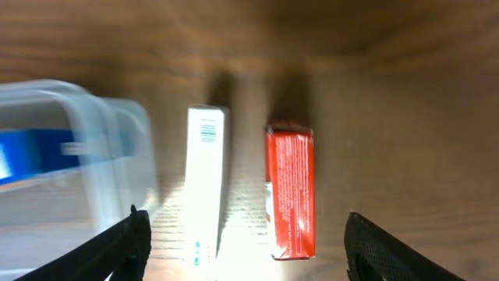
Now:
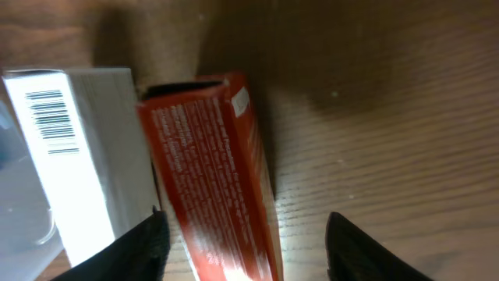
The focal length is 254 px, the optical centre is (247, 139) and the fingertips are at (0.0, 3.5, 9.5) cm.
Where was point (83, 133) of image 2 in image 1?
[221, 142]
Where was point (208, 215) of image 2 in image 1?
[289, 192]
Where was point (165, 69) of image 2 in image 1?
[250, 111]
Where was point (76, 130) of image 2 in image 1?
[217, 141]
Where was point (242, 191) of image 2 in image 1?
[308, 182]
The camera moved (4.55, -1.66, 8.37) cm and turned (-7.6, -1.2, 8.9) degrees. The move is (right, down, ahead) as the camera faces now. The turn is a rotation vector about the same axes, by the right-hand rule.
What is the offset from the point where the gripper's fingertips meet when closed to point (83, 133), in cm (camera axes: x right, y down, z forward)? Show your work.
Same point in image 1: (221, 142)
Lens distortion: small
With the camera's turn undone = (221, 142) rotated by (7.6, 1.2, -8.9) degrees = (224, 112)
Parallax in x = 224 - 83 = 141 px
Pixels from centre = 224 - 247 = -23 px
Depth = (focal length * move right - pixels from centre * move ahead) / parallax = (254 * 4.55 - (-23) * 8.37) / 141 = (1155.7 - (-192.51)) / 141 = 1348.21 / 141 = 9.6 cm
Right of the camera = (x - centre x) * depth / focal length = (83 - 247) * 9.6 / 254 = -6.2 cm
Down from the camera = (y - centre y) * depth / focal length = (133 - 139) * 9.6 / 254 = -0.2 cm
Offset = (right, down, depth) - fingertips = (-6.2, -0.2, 9.6) - (0.0, 3.5, 9.5) = (-6.2, -3.7, 0.1) cm
Between the fingers? no
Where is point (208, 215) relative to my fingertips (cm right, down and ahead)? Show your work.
Same point in image 1: (289, 192)
Lens distortion: small
With the camera's turn undone = (289, 192) rotated by (7.6, 1.2, -8.9) degrees = (299, 150)
Parallax in x = 299 - 208 = 91 px
Pixels from centre = 299 - 247 = 52 px
Depth = (focal length * move right - pixels from centre * move ahead) / parallax = (254 * 4.55 - 52 * 8.37) / 91 = (1155.7 - 435.24) / 91 = 720.46 / 91 = 7.9 cm
Right of the camera = (x - centre x) * depth / focal length = (208 - 247) * 7.9 / 254 = -1.2 cm
Down from the camera = (y - centre y) * depth / focal length = (215 - 139) * 7.9 / 254 = 2.4 cm
Offset = (right, down, depth) - fingertips = (-1.2, 2.4, 7.9) - (0.0, 3.5, 9.5) = (-1.2, -1.1, -1.6) cm
Between the fingers? maybe
